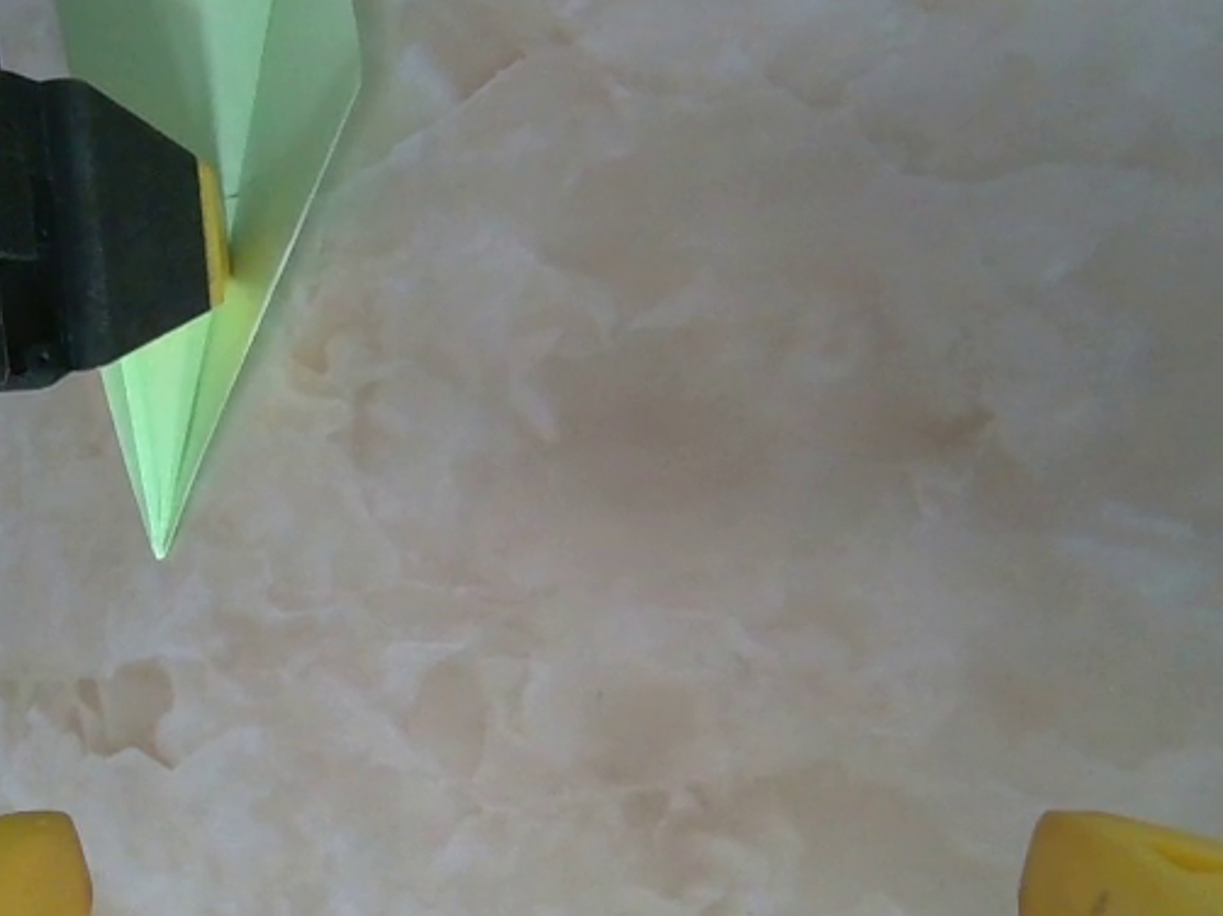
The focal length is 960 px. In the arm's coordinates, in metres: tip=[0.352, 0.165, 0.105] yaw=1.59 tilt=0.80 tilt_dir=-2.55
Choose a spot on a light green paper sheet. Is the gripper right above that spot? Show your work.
Light green paper sheet: pixel (205, 15)
Going straight down, the gripper lands at: (807, 780)
Error right in the picture ≈ -0.148 m
Error up in the picture ≈ 0.199 m
Picture right, in the arm's axes = (cos(yaw), sin(yaw)) = (cos(1.59), sin(1.59)) = (-0.019, 1.000)
Picture up, in the arm's axes = (-sin(yaw), cos(yaw)) = (-1.000, -0.019)
Move = error right × picture right + error up × picture up = -0.148 × (-0.019, 1.000) + 0.199 × (-1.000, -0.019) = (-0.196, -0.152) m
New position = tip + move = (0.352, 0.165) + (-0.196, -0.152) = (0.156, 0.013) m
Length of the move = √((-0.196)² + (-0.152)²) = 0.248 m
Lined up (within 0.02 m)? 0.248 ≥ 0.02, so no
